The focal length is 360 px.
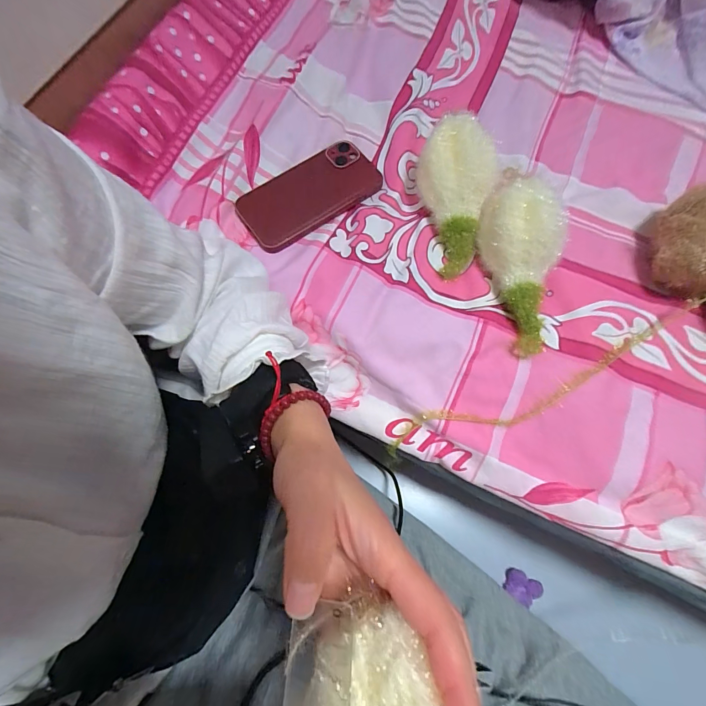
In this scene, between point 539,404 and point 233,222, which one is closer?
point 539,404

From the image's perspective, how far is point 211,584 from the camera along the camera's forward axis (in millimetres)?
336

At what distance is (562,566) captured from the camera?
1.625 feet

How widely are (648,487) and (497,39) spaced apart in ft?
1.716

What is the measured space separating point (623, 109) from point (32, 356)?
0.611 metres

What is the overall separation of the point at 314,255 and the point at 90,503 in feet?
0.859

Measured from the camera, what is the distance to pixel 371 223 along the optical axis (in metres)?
0.358

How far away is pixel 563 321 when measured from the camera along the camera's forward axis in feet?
1.133

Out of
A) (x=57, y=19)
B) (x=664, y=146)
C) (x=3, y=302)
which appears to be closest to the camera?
(x=3, y=302)

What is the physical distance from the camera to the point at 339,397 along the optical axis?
35.0 centimetres

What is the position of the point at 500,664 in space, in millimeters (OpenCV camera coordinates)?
(153, 326, 385)

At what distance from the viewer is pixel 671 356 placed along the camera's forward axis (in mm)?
341

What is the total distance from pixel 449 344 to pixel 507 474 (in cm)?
12.4

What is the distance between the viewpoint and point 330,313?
1.104ft

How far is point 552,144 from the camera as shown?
1.337 ft

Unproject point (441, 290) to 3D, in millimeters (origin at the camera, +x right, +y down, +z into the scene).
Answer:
(85, -61, 353)

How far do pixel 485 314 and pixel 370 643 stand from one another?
0.273m

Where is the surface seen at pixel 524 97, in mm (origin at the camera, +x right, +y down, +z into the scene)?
(200, -299, 429)

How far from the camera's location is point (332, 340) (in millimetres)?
342

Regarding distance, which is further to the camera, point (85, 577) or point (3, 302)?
point (85, 577)

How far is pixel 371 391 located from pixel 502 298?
0.493 feet

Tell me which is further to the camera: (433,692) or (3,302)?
(3,302)

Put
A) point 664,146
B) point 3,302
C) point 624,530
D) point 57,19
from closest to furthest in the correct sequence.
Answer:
point 3,302 < point 624,530 < point 664,146 < point 57,19
